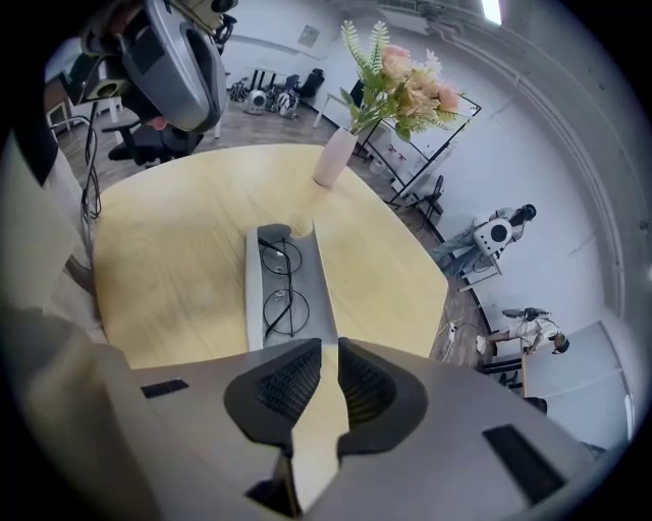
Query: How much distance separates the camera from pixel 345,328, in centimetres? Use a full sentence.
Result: The z-distance from the camera to pixel 345,328 is 20.6 cm.
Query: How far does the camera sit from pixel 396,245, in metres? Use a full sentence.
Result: From the viewpoint of this photo, pixel 396,245 is 0.356 m away.
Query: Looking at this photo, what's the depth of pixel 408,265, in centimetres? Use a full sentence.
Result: Looking through the camera, pixel 408,265 is about 34.2 cm away.
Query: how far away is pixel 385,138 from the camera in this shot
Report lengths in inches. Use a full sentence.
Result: The distance from the camera to pixel 385,138 is 99.8 in.
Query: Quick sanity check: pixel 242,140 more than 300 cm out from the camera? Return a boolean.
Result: false
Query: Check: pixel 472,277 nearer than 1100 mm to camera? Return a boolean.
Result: false
